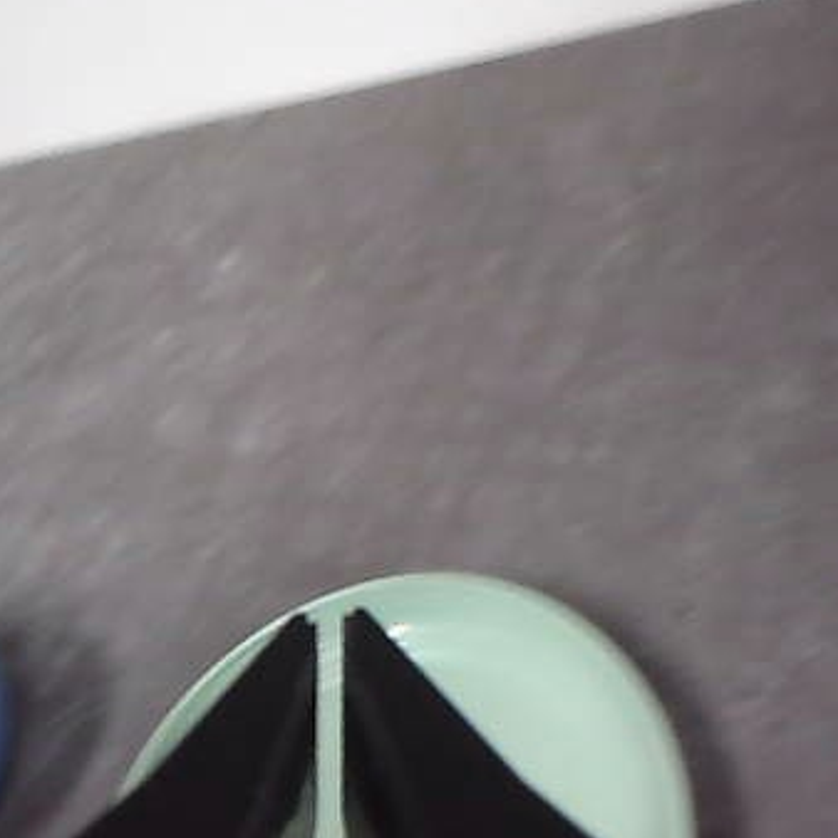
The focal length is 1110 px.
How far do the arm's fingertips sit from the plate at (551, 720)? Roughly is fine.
0.28 m, roughly.

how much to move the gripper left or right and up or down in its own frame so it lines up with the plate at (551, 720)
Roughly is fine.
Move 0.08 m to the right and 0.17 m down.

